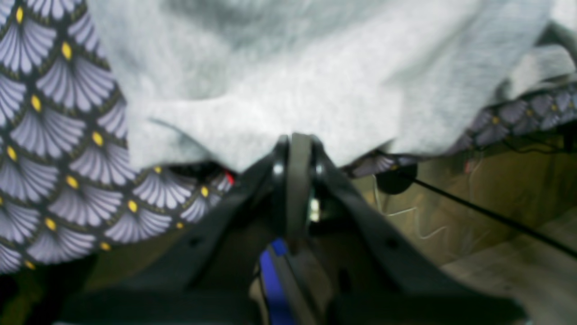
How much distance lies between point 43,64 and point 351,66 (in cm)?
14.2

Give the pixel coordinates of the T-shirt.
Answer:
(280,90)

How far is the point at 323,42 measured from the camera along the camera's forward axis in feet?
0.380

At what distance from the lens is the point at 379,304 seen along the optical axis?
42 millimetres

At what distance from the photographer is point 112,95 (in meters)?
0.119

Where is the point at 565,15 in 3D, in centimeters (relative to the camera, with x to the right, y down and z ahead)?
(17.4, -9.5, 15.1)

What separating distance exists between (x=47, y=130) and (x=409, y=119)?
0.190 meters

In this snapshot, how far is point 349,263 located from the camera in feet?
0.245

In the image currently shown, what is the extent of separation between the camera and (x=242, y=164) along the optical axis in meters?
0.128

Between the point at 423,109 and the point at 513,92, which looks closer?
the point at 423,109

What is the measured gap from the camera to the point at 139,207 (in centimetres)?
13.6

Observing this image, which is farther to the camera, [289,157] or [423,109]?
[423,109]

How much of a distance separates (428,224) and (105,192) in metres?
1.301

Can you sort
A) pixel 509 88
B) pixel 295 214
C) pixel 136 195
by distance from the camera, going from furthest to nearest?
pixel 509 88 > pixel 136 195 > pixel 295 214

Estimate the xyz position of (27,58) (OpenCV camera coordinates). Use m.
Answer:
(-0.118, -0.047, 0.106)

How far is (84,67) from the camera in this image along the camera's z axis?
11.2cm

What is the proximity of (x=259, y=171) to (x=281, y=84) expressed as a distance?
0.178 ft

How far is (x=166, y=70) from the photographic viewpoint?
110mm
